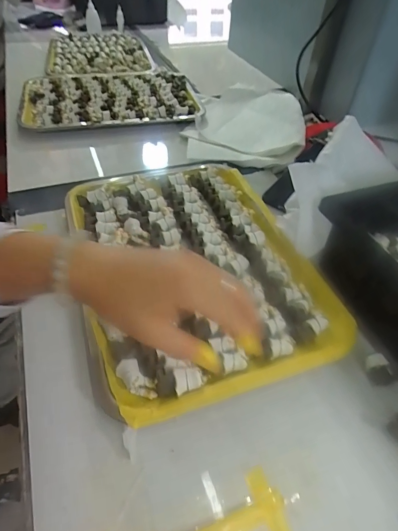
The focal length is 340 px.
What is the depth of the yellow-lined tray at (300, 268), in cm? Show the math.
Endpoints: (93, 374), (346, 308)
True span ~ 31.1 cm
Apparent span = sqrt((346 - 93)**2 + (374 - 308)**2) = 261 px
Distance from the camera = focal length * true span / apparent span = 340 * 31.1 / 261 = 40.5 cm
